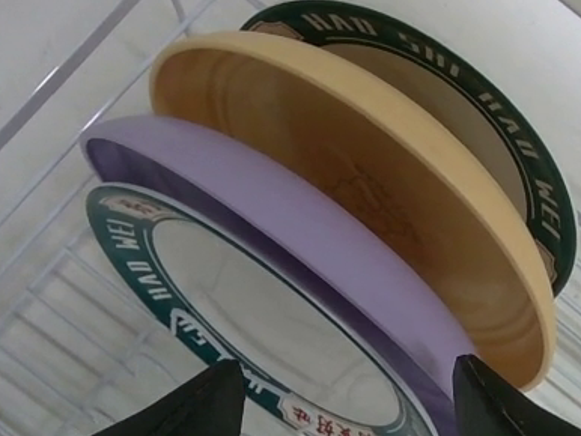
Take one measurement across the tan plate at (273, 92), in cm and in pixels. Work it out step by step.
Real size ≈ 14.6 cm
Edge pixels: (193, 37), (555, 313)
Size in pixels = √((555 − 193)² + (313 − 37)²) = 455 px
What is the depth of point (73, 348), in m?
0.333
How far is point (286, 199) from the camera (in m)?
0.161
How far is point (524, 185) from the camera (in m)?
0.229
